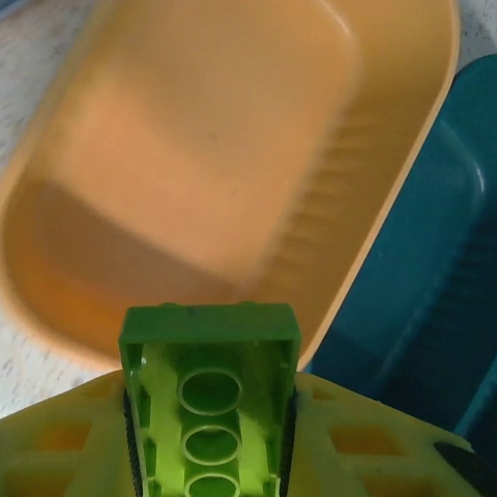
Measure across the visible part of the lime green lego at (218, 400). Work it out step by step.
True span ≈ 3.0 cm
Endpoints: (130, 400), (289, 400)
Span in the image = 289 − 130 = 159 px
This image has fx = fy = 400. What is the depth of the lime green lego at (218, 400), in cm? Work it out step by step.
Depth = focal length × true span ÷ span in the image = 400 × 3.0 ÷ 159 = 7.5 cm
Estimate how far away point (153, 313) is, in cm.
7.7
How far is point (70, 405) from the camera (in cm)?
7.3
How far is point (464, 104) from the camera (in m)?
0.28
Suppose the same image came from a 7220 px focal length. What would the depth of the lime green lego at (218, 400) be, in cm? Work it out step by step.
Depth = focal length × true span ÷ span in the image = 7220 × 3.0 ÷ 159 = 136.2 cm
